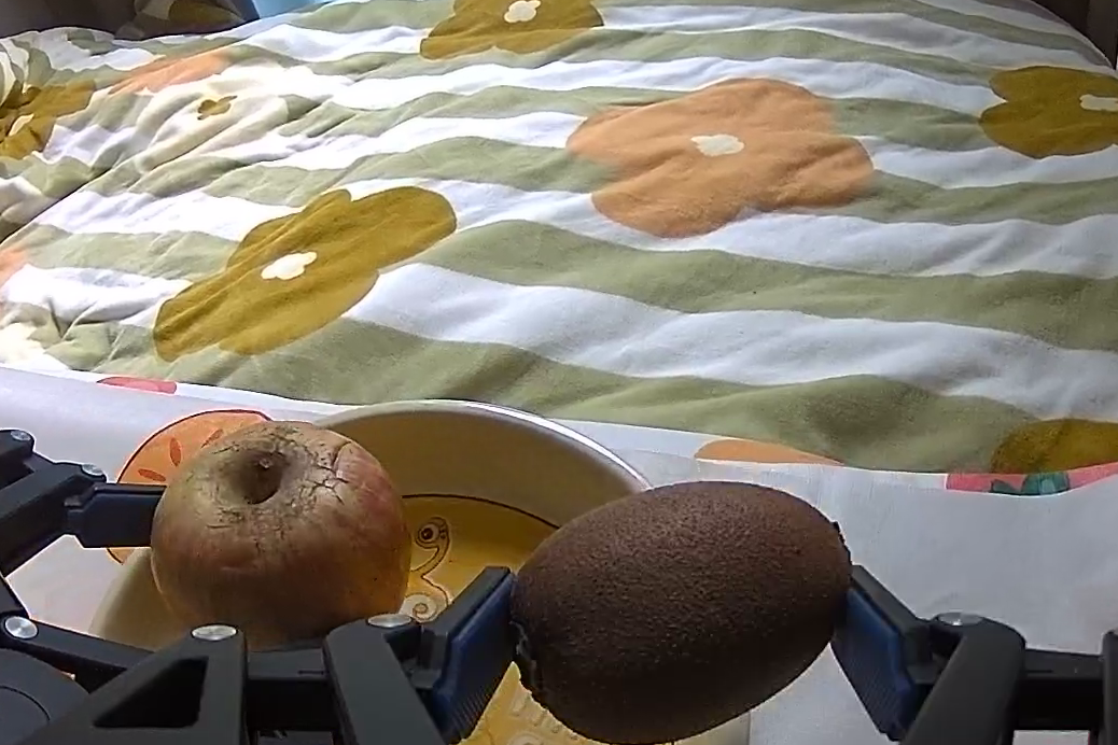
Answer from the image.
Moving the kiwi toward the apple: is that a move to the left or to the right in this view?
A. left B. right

A

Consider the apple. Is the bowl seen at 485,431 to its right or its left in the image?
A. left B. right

B

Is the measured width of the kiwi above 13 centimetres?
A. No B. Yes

A

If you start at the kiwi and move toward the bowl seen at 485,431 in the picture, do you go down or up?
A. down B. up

B

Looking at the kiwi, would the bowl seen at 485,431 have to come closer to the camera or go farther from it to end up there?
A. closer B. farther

A

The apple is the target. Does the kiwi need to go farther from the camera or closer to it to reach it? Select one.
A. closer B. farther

B

